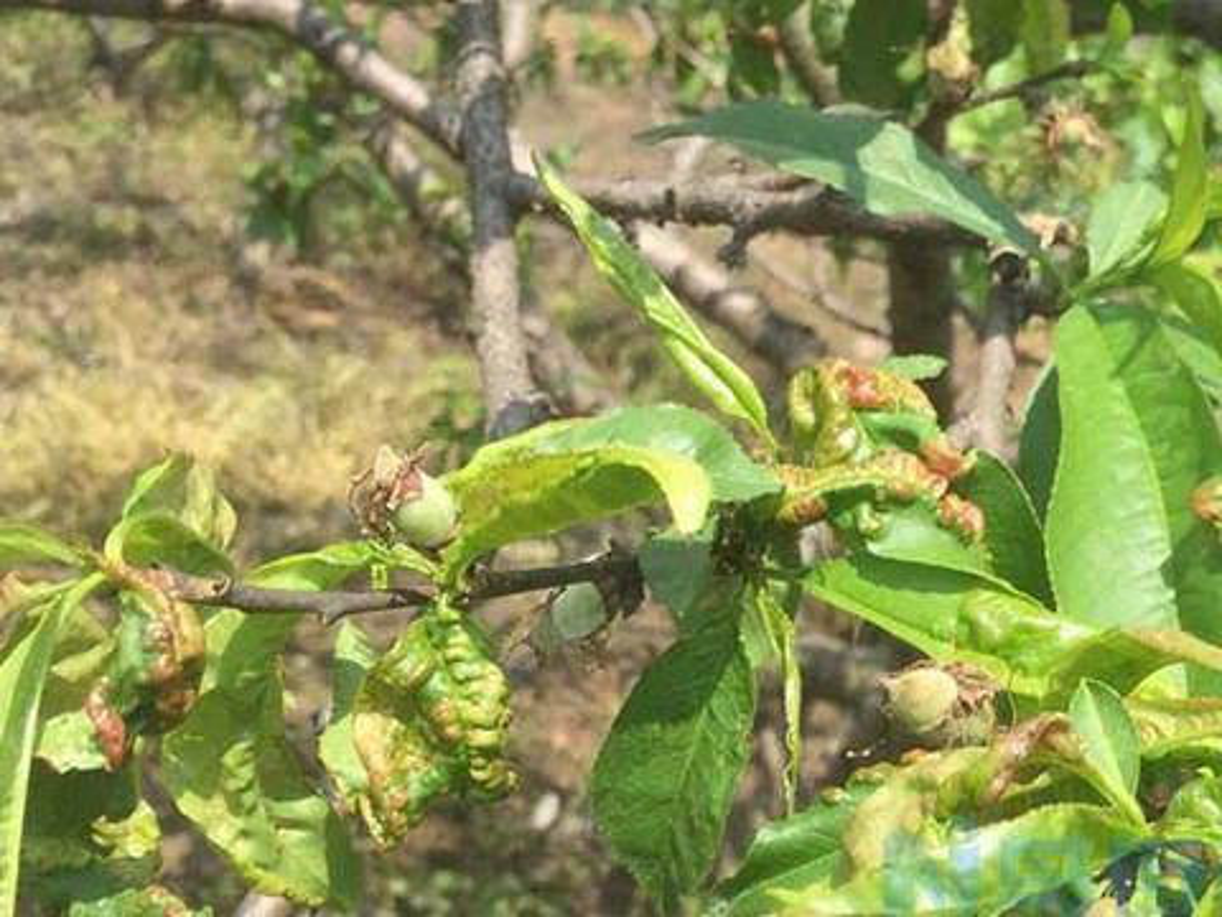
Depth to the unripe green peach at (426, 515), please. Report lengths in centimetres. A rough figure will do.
45 cm, roughly.
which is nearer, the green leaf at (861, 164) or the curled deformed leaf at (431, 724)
The closer one is the curled deformed leaf.
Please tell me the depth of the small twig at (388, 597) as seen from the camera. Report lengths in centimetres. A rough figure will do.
It's roughly 46 cm from the lens.
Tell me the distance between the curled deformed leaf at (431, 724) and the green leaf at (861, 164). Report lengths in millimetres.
My estimate is 182 mm.
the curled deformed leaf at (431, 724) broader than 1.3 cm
Yep.
